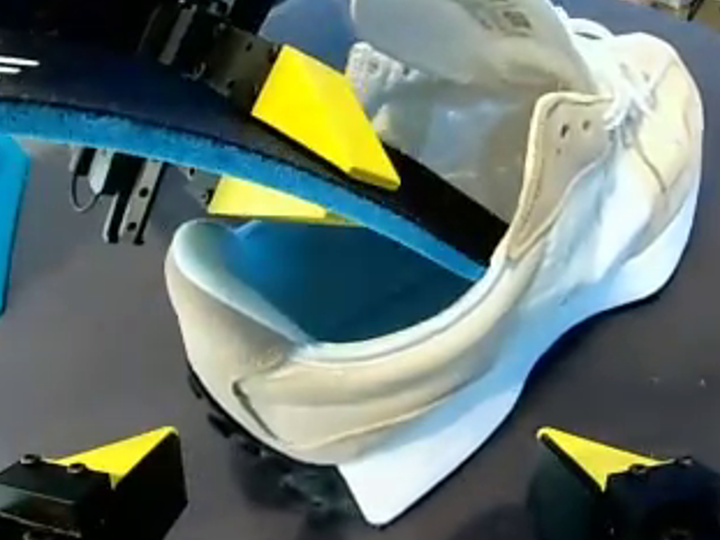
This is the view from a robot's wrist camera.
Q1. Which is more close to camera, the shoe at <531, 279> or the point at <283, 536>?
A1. the shoe at <531, 279>

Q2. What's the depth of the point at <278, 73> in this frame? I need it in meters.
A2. 0.117 metres

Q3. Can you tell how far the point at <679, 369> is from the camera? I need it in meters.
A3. 0.171 metres

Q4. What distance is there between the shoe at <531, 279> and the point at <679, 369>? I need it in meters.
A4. 0.099 metres

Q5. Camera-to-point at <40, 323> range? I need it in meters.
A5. 0.335 metres

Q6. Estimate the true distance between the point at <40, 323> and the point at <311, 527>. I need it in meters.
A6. 0.289 metres

